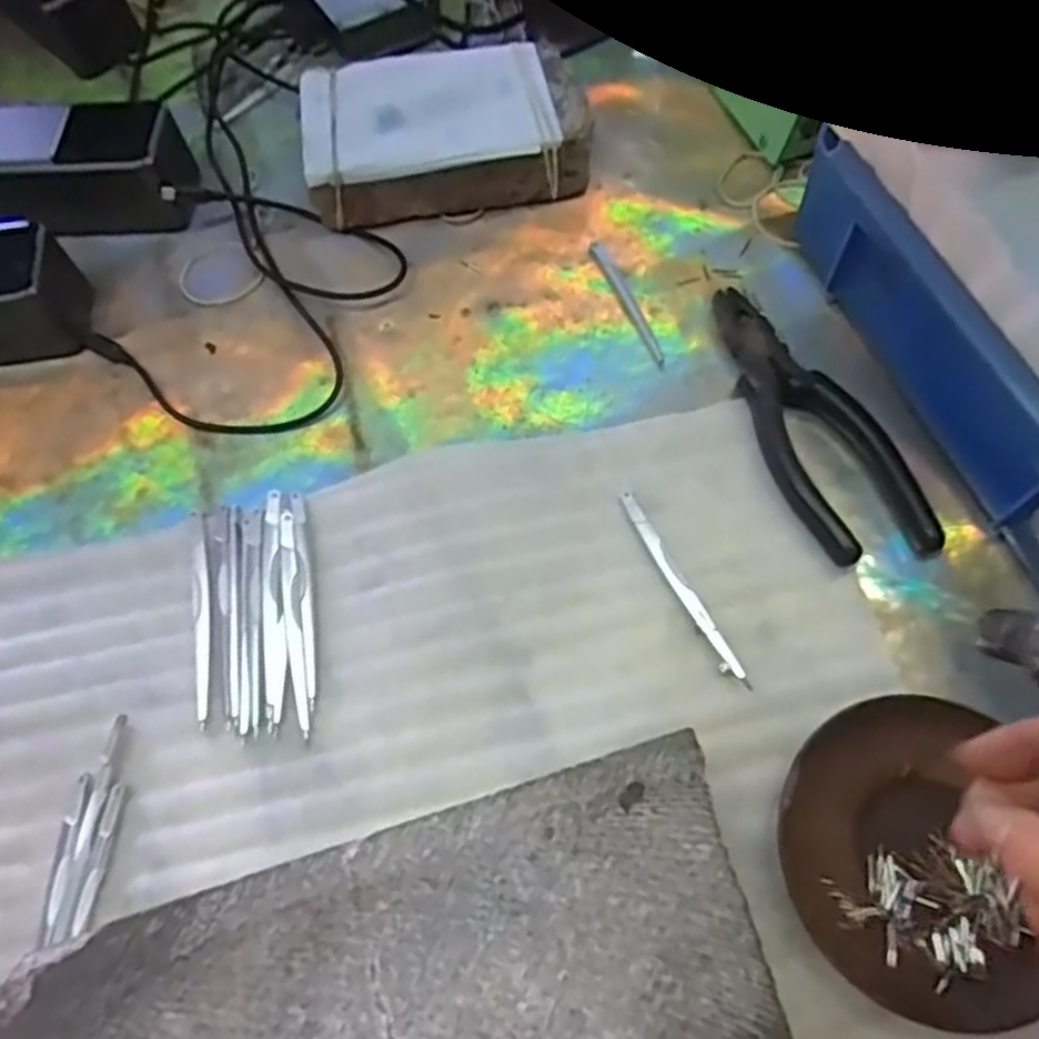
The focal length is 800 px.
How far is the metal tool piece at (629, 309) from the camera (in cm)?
43.7
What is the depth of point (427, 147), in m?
0.449
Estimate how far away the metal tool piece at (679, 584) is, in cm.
36.8
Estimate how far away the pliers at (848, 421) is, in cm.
39.5
